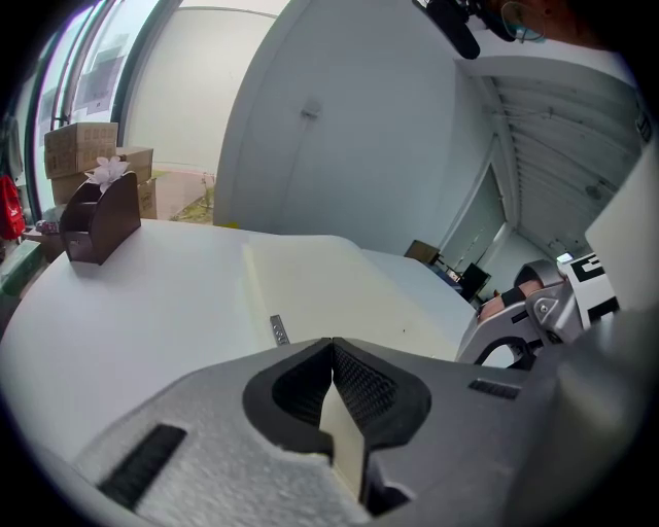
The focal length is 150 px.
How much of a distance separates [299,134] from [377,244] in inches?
40.11

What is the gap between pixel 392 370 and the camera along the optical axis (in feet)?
0.20

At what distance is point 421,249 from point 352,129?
143.3 centimetres

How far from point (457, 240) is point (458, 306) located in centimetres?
257.8

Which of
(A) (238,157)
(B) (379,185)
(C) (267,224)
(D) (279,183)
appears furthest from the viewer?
(B) (379,185)

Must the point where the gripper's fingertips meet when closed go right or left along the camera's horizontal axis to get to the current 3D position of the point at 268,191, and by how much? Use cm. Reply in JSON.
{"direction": "left", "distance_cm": 34.6}

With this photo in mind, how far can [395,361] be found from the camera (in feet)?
0.22

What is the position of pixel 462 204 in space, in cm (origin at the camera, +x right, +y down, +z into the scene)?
(163.7, -71.7, 150.5)

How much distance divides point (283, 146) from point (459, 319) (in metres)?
1.06

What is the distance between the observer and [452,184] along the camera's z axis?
4.072 feet

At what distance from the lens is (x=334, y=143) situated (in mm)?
739

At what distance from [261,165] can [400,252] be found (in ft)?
4.69

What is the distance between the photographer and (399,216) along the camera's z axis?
1231 millimetres

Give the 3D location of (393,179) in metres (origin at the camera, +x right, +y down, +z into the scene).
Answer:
(0.462, -0.599, 1.000)

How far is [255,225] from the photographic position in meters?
0.86

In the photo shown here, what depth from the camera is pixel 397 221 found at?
4.137ft

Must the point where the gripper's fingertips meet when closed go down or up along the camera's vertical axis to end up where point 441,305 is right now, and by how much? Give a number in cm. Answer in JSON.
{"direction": "down", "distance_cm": 9.1}

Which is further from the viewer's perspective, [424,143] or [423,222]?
[423,222]

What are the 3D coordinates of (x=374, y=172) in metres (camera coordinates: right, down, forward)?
(0.292, -0.593, 0.920)

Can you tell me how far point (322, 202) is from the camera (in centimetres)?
92.9

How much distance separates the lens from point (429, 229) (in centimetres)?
150.3

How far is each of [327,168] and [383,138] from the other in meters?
0.42

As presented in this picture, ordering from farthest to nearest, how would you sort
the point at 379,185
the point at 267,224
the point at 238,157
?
the point at 379,185 > the point at 267,224 > the point at 238,157

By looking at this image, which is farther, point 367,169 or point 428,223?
point 428,223

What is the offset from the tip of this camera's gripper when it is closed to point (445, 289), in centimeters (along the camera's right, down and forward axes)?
(46.9, 6.0, 44.2)

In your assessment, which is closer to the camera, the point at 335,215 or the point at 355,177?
the point at 355,177

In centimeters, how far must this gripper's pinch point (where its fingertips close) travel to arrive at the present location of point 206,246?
31.3
